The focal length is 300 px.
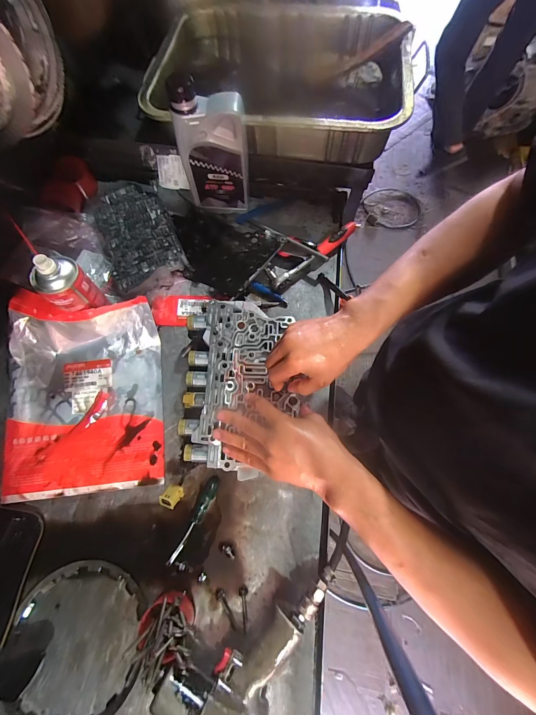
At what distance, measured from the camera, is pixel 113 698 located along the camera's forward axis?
40.9 cm

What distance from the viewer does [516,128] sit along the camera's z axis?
5.264 ft

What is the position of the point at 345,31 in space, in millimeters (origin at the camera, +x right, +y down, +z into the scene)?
(163, -681, 627)

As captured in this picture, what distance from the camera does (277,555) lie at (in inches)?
18.13

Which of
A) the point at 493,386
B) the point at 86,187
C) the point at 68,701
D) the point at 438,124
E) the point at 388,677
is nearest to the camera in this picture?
the point at 493,386

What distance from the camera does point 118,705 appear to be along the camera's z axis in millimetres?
406

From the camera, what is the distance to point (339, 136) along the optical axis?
0.52m

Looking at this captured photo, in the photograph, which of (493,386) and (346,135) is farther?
(346,135)

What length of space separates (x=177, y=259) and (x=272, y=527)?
0.50 meters

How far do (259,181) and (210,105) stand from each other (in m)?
0.20

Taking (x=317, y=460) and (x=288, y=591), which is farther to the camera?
(x=288, y=591)

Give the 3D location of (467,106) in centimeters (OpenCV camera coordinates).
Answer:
(102.0, -128.1, 153.4)

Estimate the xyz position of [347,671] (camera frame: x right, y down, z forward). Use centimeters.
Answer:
(28.3, 112.0, 107.1)

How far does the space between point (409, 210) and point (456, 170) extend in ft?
1.07

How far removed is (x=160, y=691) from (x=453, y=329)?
21.52 inches

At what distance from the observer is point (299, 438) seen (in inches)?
13.75

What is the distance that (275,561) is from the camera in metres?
0.46

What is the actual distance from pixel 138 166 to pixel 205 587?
821 millimetres

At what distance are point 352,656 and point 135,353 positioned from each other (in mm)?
1330

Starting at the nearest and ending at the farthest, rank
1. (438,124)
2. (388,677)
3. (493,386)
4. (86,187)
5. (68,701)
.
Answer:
(493,386), (68,701), (86,187), (388,677), (438,124)

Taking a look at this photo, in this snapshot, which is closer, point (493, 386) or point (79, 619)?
point (493, 386)

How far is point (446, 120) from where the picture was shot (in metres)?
1.57

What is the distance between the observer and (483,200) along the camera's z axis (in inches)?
13.68
